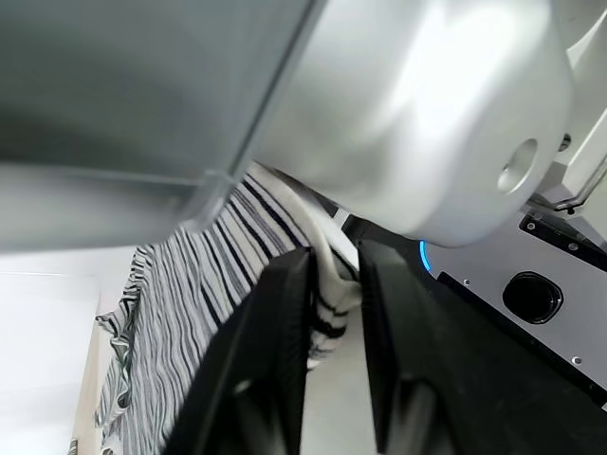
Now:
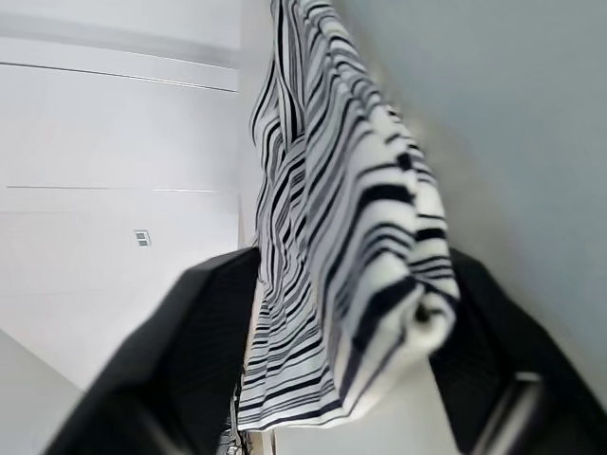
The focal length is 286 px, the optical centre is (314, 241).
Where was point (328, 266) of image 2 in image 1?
moved
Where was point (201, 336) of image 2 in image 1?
on the gripper
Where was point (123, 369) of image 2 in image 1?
on the gripper
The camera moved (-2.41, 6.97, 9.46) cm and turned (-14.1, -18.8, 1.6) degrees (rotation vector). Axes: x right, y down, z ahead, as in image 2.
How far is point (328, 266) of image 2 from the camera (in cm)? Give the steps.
In image 1: it moved, so can't triangulate
Depth: about 8.1 cm
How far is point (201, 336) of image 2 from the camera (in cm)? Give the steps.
In image 1: it moves with the camera, so can't triangulate
Depth: about 6.5 cm
